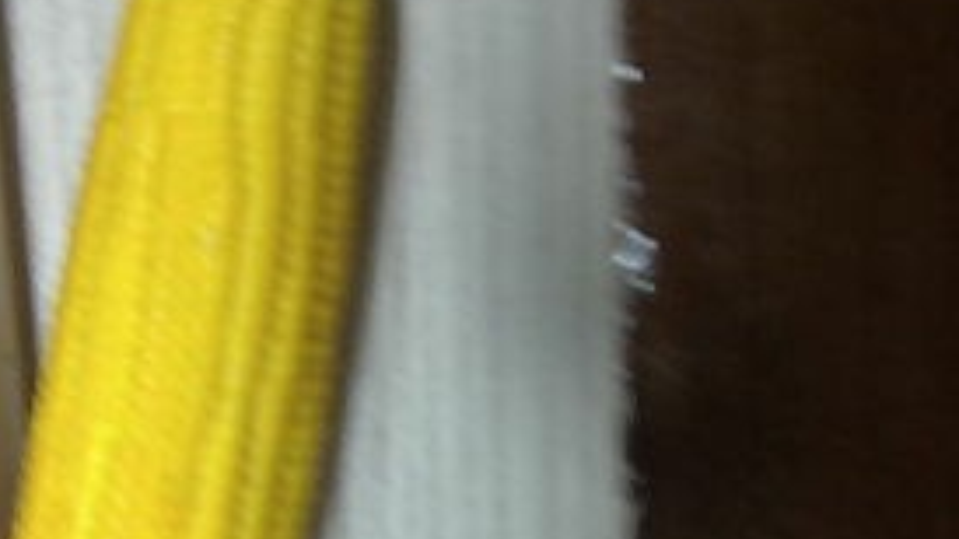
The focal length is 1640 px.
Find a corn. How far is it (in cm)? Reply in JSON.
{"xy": [194, 253], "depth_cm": 26.1}
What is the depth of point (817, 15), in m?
0.23
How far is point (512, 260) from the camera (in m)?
0.29
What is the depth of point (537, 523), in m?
0.30
